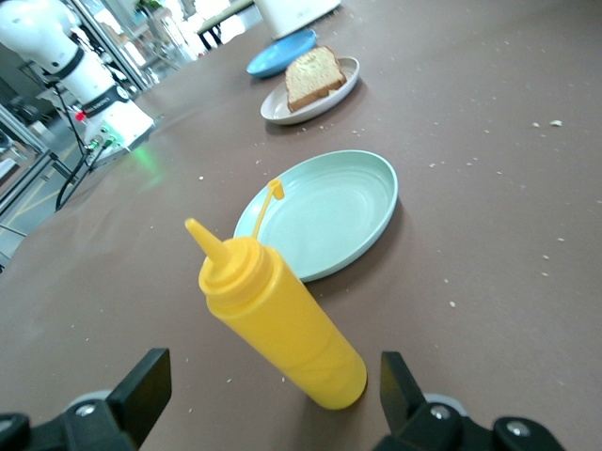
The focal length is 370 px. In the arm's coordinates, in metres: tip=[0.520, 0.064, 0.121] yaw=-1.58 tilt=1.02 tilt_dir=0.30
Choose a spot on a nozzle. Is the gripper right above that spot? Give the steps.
Nozzle: at (213, 248)
Spot straight below the gripper: (371, 440)
Error right in the picture ≈ -0.016 m
Error up in the picture ≈ 0.043 m
Picture right, in the arm's axes = (cos(yaw), sin(yaw)) = (cos(-1.58), sin(-1.58)) = (-0.009, -1.000)
Picture up, in the arm's axes = (-sin(yaw), cos(yaw)) = (1.000, -0.009)
Move = error right * picture right + error up * picture up = -0.016 * (-0.009, -1.000) + 0.043 * (1.000, -0.009) = (0.043, 0.016) m
Target = tip + move = (0.520, 0.064) + (0.043, 0.016) = (0.563, 0.080) m
Distance to move = sqrt(0.043^2 + 0.016^2) = 0.046 m
Lined up (within 0.02 m)? 0.046 >= 0.02, so no
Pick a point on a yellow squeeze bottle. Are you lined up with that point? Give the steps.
Yellow squeeze bottle: at (249, 286)
Spot straight below the gripper: (371, 440)
Error right in the picture ≈ -0.005 m
Error up in the picture ≈ 0.029 m
Picture right, in the arm's axes = (cos(yaw), sin(yaw)) = (cos(-1.58), sin(-1.58)) = (-0.009, -1.000)
Picture up, in the arm's axes = (-sin(yaw), cos(yaw)) = (1.000, -0.009)
Move = error right * picture right + error up * picture up = -0.005 * (-0.009, -1.000) + 0.029 * (1.000, -0.009) = (0.029, 0.005) m
Target = tip + move = (0.520, 0.064) + (0.029, 0.005) = (0.549, 0.069) m
Distance to move = sqrt(0.029^2 + 0.005^2) = 0.029 m
Lined up (within 0.02 m)? 0.029 >= 0.02, so no
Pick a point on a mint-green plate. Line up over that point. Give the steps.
Mint-green plate: at (335, 209)
Spot straight below the gripper: (371, 440)
Error right in the picture ≈ -0.005 m
Error up in the picture ≈ 0.242 m
Picture right, in the arm's axes = (cos(yaw), sin(yaw)) = (cos(-1.58), sin(-1.58)) = (-0.009, -1.000)
Picture up, in the arm's axes = (-sin(yaw), cos(yaw)) = (1.000, -0.009)
Move = error right * picture right + error up * picture up = -0.005 * (-0.009, -1.000) + 0.242 * (1.000, -0.009) = (0.242, 0.003) m
Target = tip + move = (0.520, 0.064) + (0.242, 0.003) = (0.762, 0.067) m
Distance to move = sqrt(0.242^2 + 0.003^2) = 0.242 m
Lined up before moving (within 0.02 m)? 0.242 >= 0.02, so no
